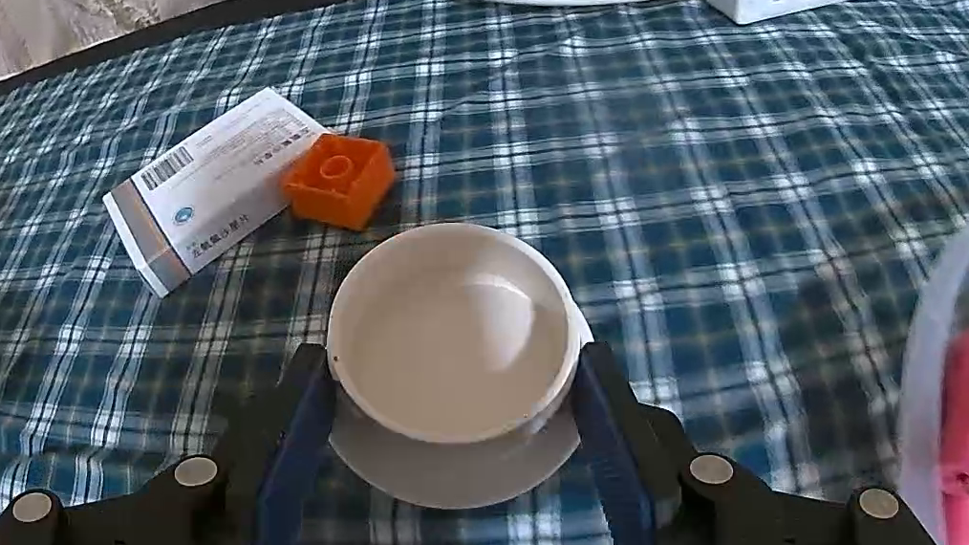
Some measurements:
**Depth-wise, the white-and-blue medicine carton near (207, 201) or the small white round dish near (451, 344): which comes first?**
Between the small white round dish near (451, 344) and the white-and-blue medicine carton near (207, 201), the nearer to the camera turns out to be the small white round dish.

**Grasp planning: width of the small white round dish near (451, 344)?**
The small white round dish near (451, 344) is roughly 4.9 cm across.

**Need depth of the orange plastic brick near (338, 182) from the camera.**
From the lens, the orange plastic brick near (338, 182) is about 22.5 cm away.

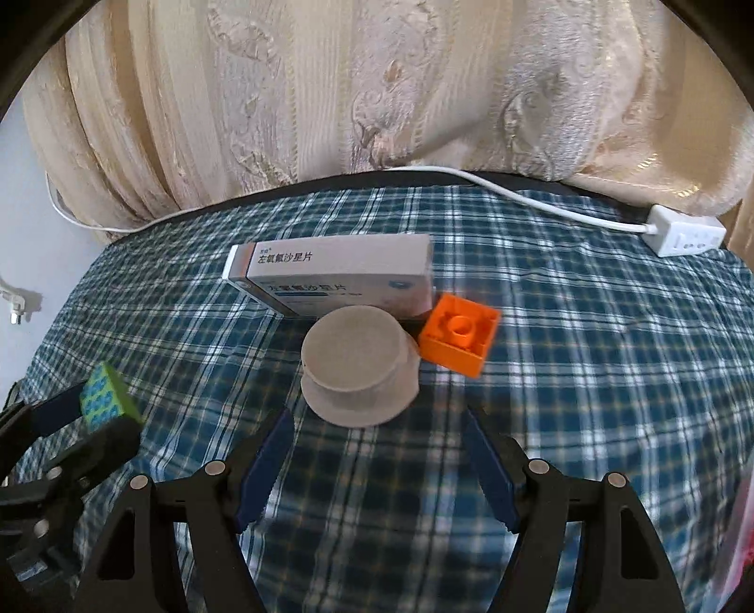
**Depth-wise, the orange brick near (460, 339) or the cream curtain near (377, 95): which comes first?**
Between the cream curtain near (377, 95) and the orange brick near (460, 339), the nearer to the camera turns out to be the orange brick.

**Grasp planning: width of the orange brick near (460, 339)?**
The orange brick near (460, 339) is roughly 3.3 cm across.

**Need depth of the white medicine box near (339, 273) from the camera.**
From the lens, the white medicine box near (339, 273) is about 11.6 cm away.

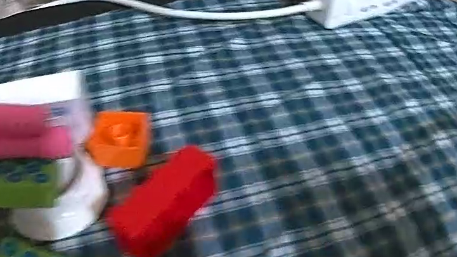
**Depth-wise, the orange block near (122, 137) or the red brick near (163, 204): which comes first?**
Between the red brick near (163, 204) and the orange block near (122, 137), the nearer to the camera turns out to be the red brick.

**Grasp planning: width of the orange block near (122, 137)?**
The orange block near (122, 137) is roughly 3.9 cm across.

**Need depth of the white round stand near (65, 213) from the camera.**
From the lens, the white round stand near (65, 213) is about 20.4 cm away.

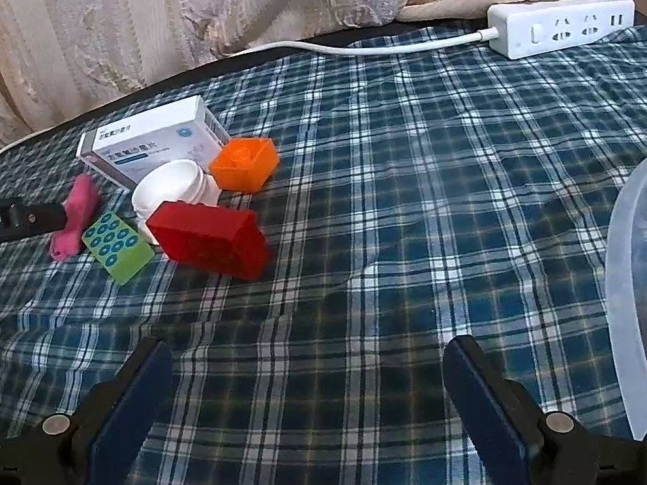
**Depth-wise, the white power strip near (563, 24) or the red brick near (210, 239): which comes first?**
Between the red brick near (210, 239) and the white power strip near (563, 24), the nearer to the camera turns out to be the red brick.

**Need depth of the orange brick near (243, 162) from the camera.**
From the lens, the orange brick near (243, 162) is about 24.4 cm away.

